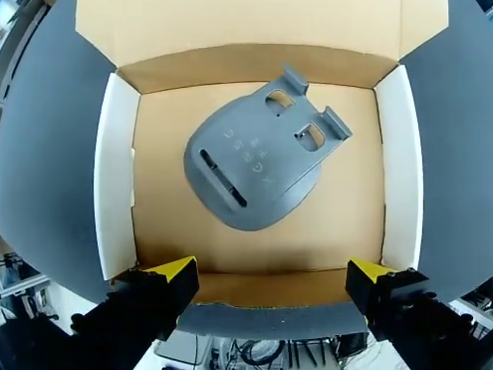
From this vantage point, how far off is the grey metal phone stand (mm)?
Approximately 116 mm
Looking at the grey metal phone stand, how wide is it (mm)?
Approximately 89 mm
